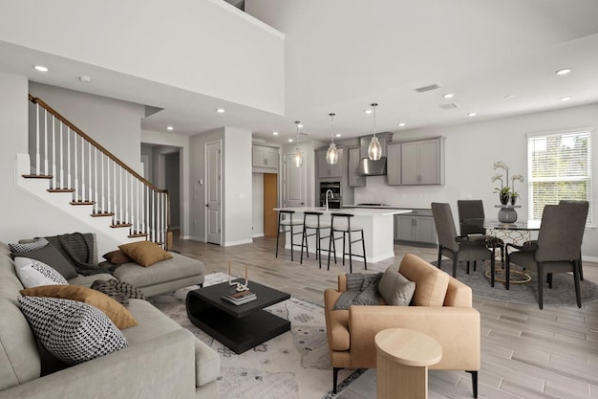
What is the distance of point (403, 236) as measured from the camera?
730 cm

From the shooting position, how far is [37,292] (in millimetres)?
1664

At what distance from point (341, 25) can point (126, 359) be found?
4.89 m

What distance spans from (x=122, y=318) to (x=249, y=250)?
4.67 m

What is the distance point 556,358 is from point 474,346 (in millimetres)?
1079

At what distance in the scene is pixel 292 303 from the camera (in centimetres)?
338

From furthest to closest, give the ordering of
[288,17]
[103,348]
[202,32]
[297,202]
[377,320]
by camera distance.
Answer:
[297,202]
[288,17]
[202,32]
[377,320]
[103,348]

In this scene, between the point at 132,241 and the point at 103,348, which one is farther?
the point at 132,241

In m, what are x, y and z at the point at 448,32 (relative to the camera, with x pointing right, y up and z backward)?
(1.85, 2.07, -3.82)

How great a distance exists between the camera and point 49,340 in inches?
50.1

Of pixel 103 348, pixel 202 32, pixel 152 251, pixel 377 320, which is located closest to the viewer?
pixel 103 348

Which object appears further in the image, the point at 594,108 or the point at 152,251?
the point at 594,108

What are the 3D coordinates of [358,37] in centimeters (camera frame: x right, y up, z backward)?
(88, 239, -454)

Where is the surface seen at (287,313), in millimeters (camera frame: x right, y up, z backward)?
(-122, -1153, -3120)

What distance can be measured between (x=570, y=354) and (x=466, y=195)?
4840mm

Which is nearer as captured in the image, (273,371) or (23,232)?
(273,371)

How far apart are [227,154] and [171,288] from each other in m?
4.09

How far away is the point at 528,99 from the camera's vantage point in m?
5.00

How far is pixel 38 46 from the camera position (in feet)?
9.86

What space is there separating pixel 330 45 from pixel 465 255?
3.66 m

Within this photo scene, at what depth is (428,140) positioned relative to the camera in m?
7.00

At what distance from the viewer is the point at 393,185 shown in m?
7.63

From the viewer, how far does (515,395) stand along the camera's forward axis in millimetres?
1910
